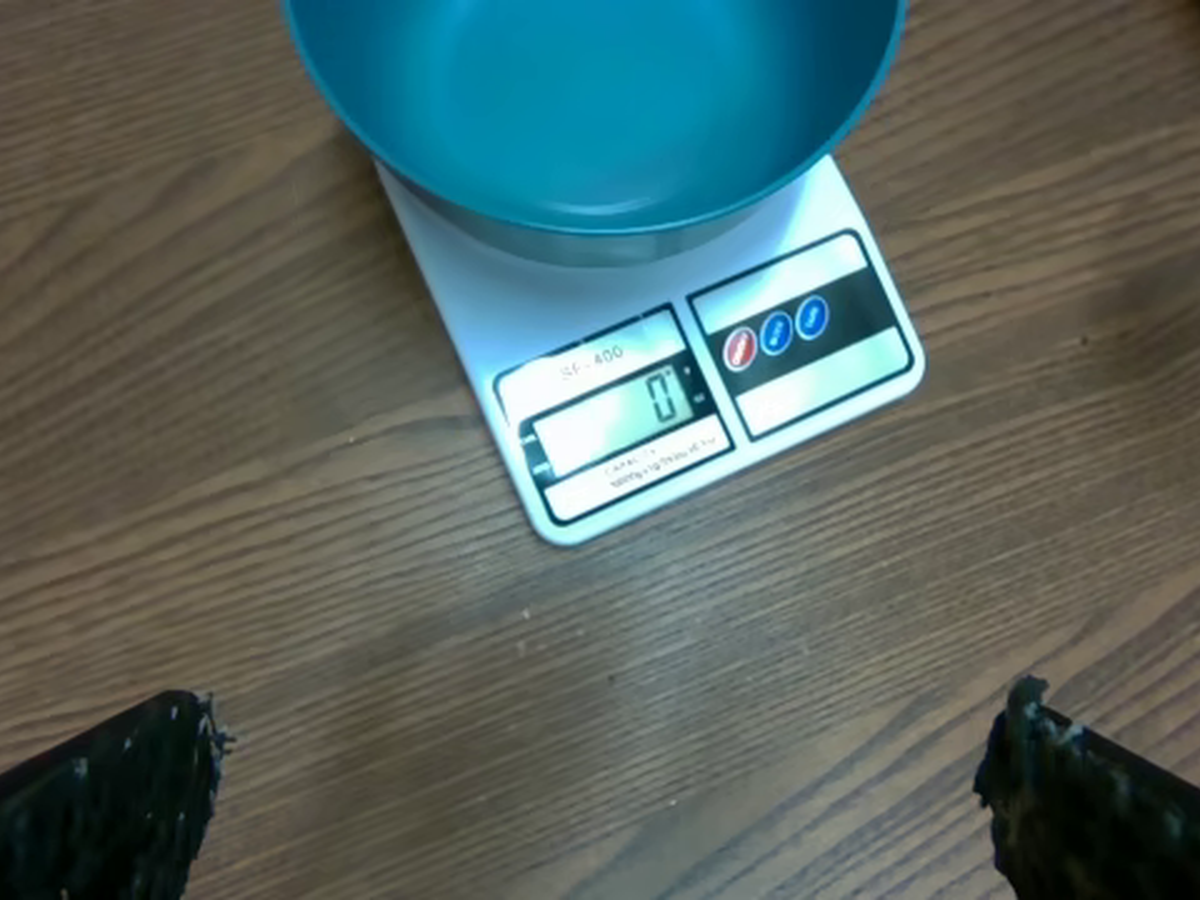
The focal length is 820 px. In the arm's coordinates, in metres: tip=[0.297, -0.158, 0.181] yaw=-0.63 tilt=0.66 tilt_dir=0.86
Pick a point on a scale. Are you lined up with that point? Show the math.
Scale: pixel (656, 371)
Going straight down, the gripper lands at: (574, 662)
Error right in the picture: about 0.025 m
Error up in the picture: about 0.098 m
Picture right, in the arm's axes = (cos(yaw), sin(yaw)) = (cos(-0.63), sin(-0.63)) = (0.808, -0.589)
Picture up, in the arm's axes = (-sin(yaw), cos(yaw)) = (0.589, 0.808)
Move = error right * picture right + error up * picture up = 0.025 * (0.808, -0.589) + 0.098 * (0.589, 0.808) = (0.078, 0.064) m
Goal = tip + move = (0.297, -0.158) + (0.078, 0.064) = (0.375, -0.094) m
Length of the move = sqrt(0.078^2 + 0.064^2) = 0.101 m
Lined up (within 0.02 m)? 0.101 >= 0.02, so no
